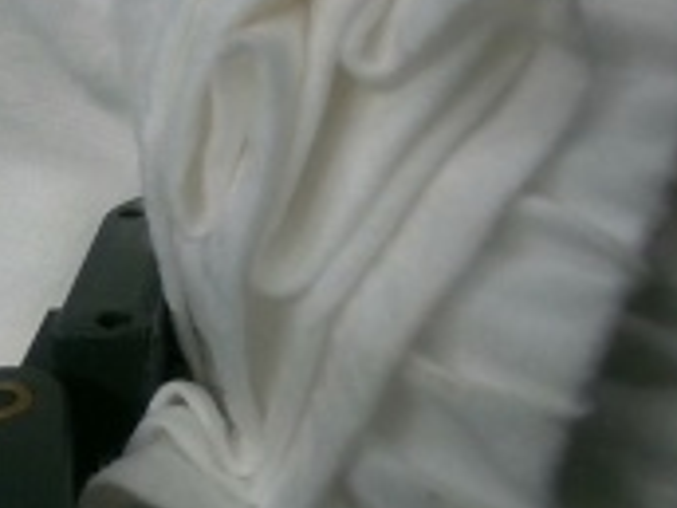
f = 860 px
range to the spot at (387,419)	58mm.
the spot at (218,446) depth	71mm.
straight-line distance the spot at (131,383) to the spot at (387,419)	29mm.
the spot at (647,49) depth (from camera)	54mm.
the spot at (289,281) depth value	61mm.
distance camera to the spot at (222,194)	65mm.
